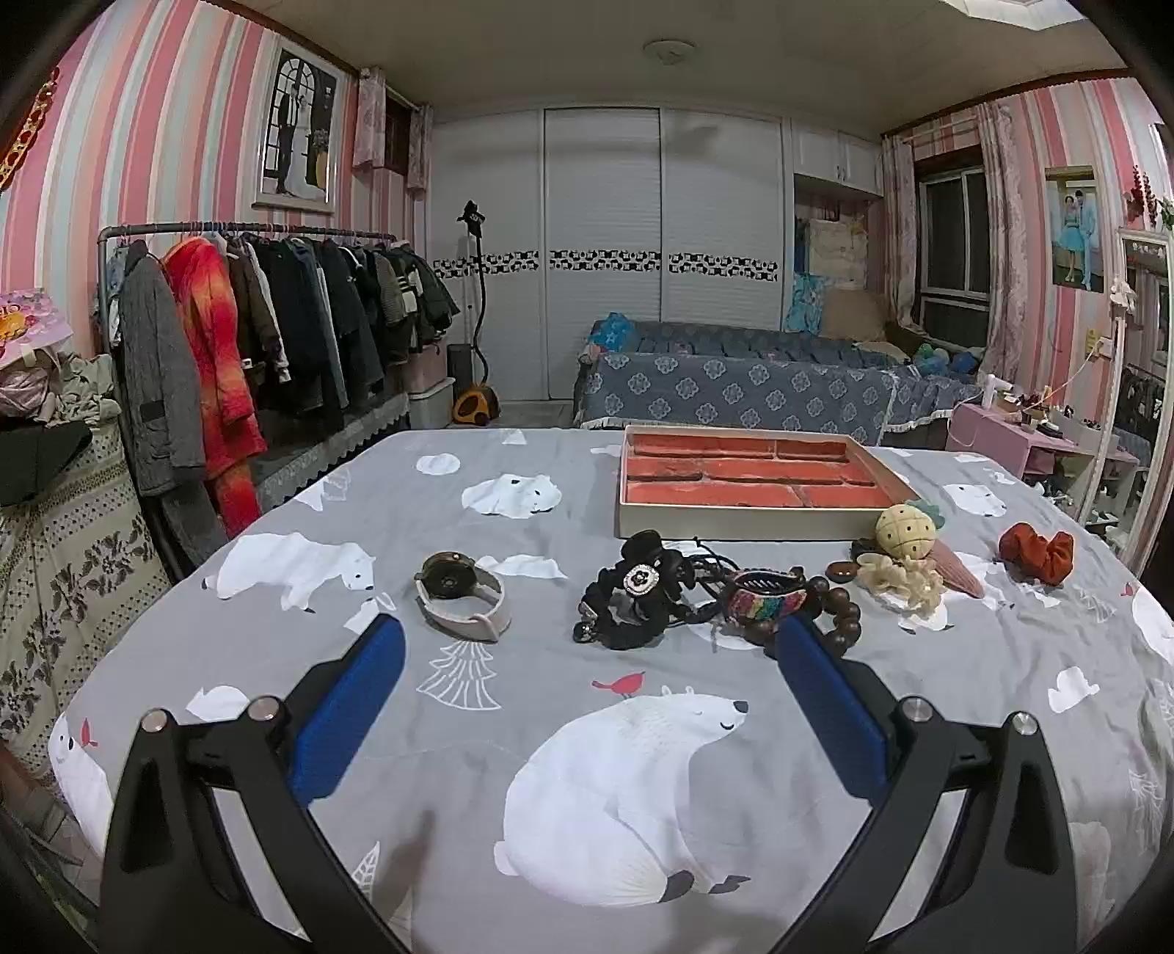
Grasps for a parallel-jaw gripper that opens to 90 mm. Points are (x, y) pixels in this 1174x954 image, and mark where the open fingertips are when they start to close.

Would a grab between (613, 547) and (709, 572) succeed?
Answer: No

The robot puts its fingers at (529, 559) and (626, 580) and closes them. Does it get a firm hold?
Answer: No

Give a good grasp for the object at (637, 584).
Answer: [[591, 572], [694, 601]]

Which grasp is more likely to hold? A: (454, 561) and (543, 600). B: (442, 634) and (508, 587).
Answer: B

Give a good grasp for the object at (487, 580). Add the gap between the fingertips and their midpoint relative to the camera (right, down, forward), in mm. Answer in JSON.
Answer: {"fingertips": [[404, 618], [518, 581]], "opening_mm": 89, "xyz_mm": [-89, 84, 305]}

